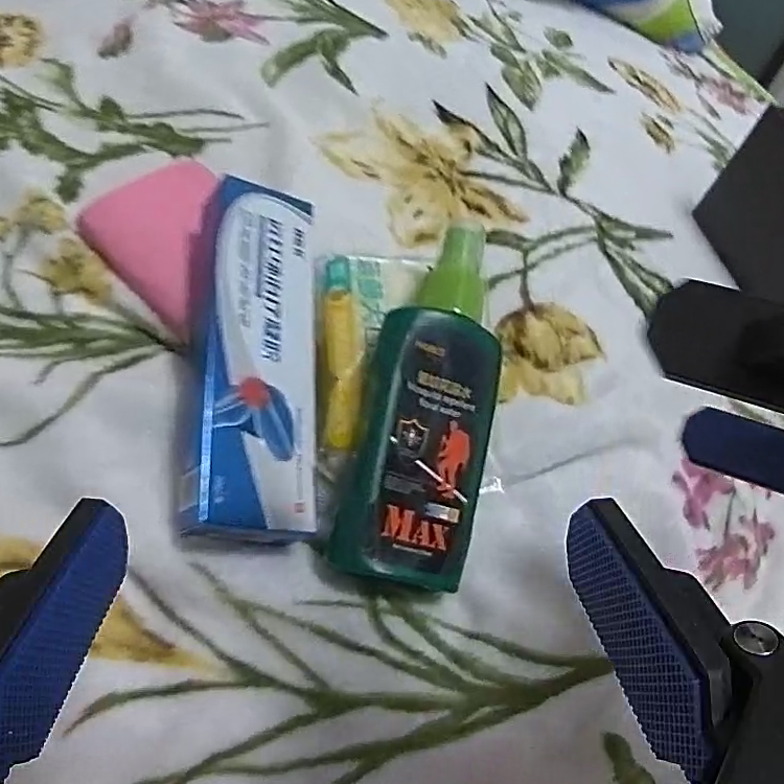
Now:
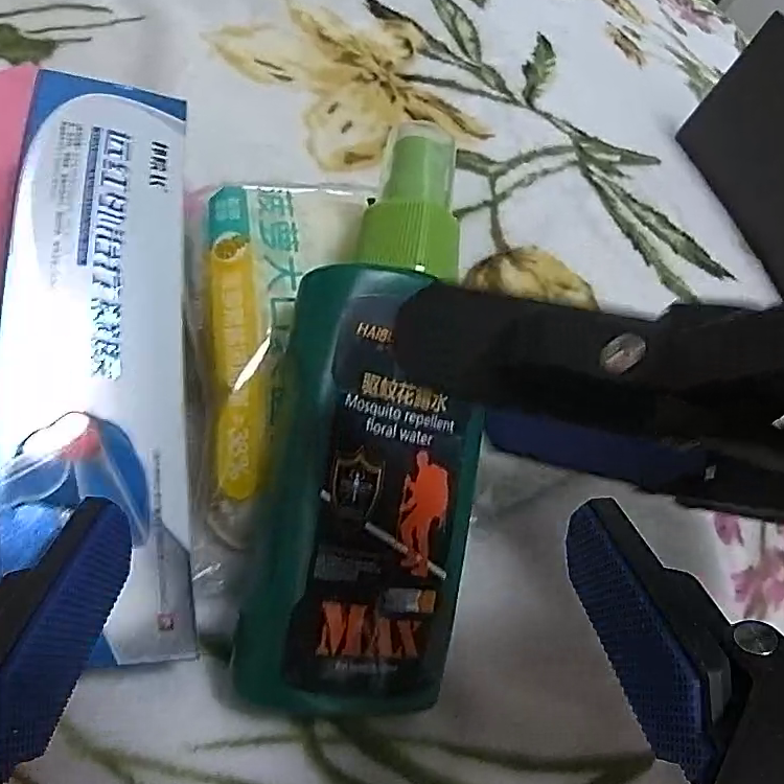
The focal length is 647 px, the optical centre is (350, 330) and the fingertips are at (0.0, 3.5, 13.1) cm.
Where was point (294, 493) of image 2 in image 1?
[373, 441]
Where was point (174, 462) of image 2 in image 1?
[308, 415]
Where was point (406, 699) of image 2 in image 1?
[437, 577]
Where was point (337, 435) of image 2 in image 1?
[401, 405]
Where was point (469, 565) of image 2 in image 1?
[483, 500]
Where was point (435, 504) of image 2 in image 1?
[461, 455]
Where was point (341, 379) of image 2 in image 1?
[405, 374]
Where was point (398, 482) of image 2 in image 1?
[438, 438]
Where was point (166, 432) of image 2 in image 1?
[302, 399]
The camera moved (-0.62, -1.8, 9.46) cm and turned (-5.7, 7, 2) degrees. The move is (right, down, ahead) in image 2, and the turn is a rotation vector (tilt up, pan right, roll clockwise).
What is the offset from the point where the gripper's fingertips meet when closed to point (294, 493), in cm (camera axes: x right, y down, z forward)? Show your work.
Match in image 1: (373, 441)
Lens distortion: small
With the camera's turn undone = (373, 441) rotated by (5.7, -7, -2) degrees = (297, 376)
Shift in y = 376 − 493 = -117 px
Pixels from centre = 376 − 330 = 46 px
Depth = (focal length × move down − pixels from centre × move ahead) ÷ shift = (647 × (-1.8) − 46 × 9.46) ÷ (-117) = (-1164.6 − 435.16) ÷ (-117) = -1599.76 ÷ (-117) = 13.7 cm
Right of the camera = (x − centre x) × depth ÷ focal length = (294 − 350) × 13.7 ÷ 647 = -1.2 cm
Down from the camera = (y − centre y) × depth ÷ focal length = (493 − 330) × 13.7 ÷ 647 = 3.5 cm
From the fingertips = (right, down, depth) − fingertips = (-1.2, 3.5, 13.7) − (0.0, 3.5, 13.1) = (-1.2, 0.0, 0.6) cm
Is that point where the fingertips would close? maybe
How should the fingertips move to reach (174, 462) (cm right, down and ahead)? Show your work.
Match in image 1: (308, 415)
Lens distortion: small
With the camera's turn undone = (308, 415) rotated by (5.7, -7, -2) degrees = (230, 354)
Shift in y = 354 − 462 = -108 px
Pixels from centre = 354 − 330 = 24 px
Depth = (focal length × move down − pixels from centre × move ahead) ÷ shift = (647 × (-1.8) − 24 × 9.46) ÷ (-108) = (-1164.6 − 227.04) ÷ (-108) = -1391.64 ÷ (-108) = 12.9 cm
Right of the camera ≈ -3.7 cm
Down from the camera ≈ 2.7 cm
From the fingertips = (right, down, depth) − fingertips = (-3.7, 2.7, 12.9) − (0.0, 3.5, 13.1) = (-3.7, -0.8, -0.2) cm
Is that point where the fingertips would close? maybe
